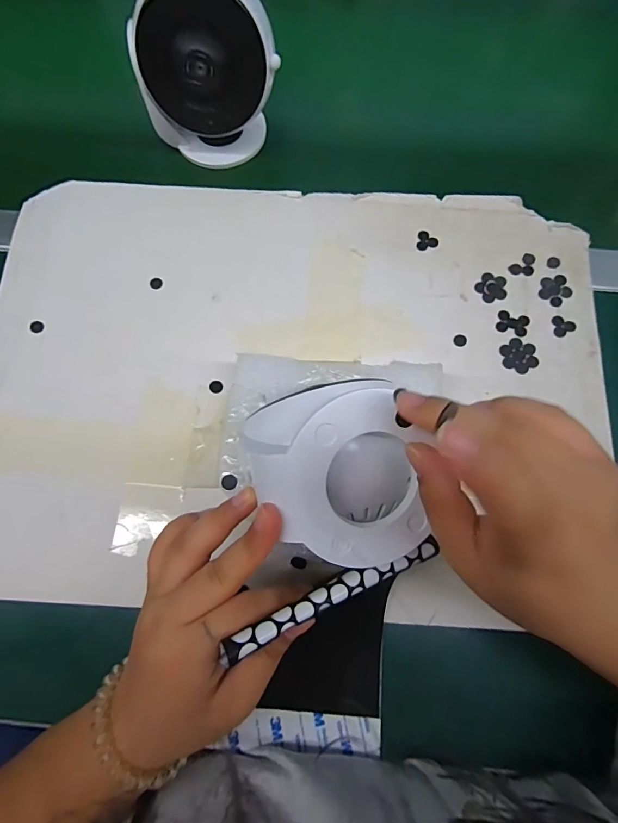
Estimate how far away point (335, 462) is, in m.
0.199
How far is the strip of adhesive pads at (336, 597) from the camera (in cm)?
21.0
